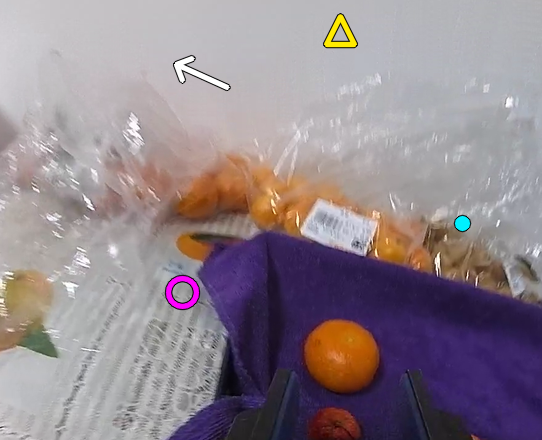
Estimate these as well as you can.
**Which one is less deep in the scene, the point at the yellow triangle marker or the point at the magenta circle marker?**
the point at the magenta circle marker

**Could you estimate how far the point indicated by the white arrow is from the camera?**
37.9 cm

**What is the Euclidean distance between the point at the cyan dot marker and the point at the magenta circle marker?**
26.0 cm

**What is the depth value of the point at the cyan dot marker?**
32.9 cm

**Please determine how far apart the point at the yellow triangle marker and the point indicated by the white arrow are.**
17.3 cm

